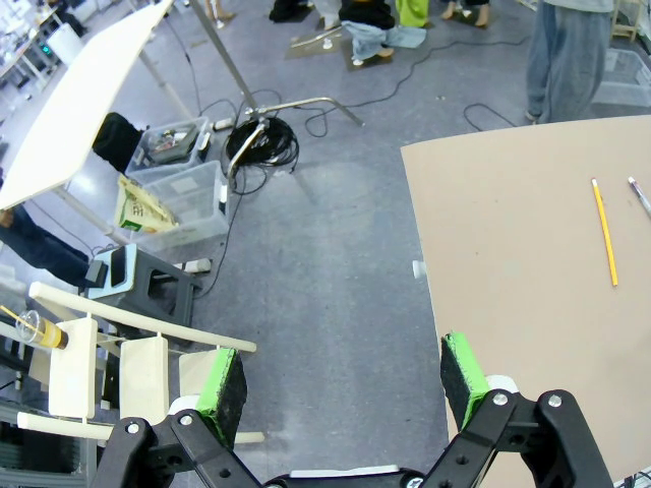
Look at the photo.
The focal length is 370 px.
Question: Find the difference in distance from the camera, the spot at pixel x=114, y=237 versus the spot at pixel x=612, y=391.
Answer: 3.5 feet

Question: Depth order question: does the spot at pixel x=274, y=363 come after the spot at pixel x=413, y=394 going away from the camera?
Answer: yes

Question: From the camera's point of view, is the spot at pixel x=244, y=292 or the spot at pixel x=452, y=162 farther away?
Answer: the spot at pixel x=244, y=292

